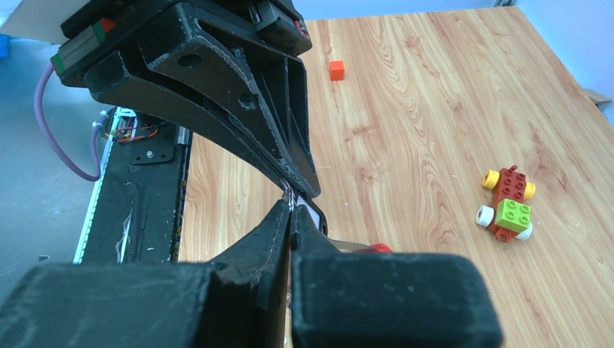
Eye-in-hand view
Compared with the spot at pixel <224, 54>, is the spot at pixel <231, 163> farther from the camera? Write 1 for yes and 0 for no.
1
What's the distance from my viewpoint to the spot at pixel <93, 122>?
About 53.7 cm.
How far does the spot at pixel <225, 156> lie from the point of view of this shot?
About 49.9 cm.
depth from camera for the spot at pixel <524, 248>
About 41.3 cm.
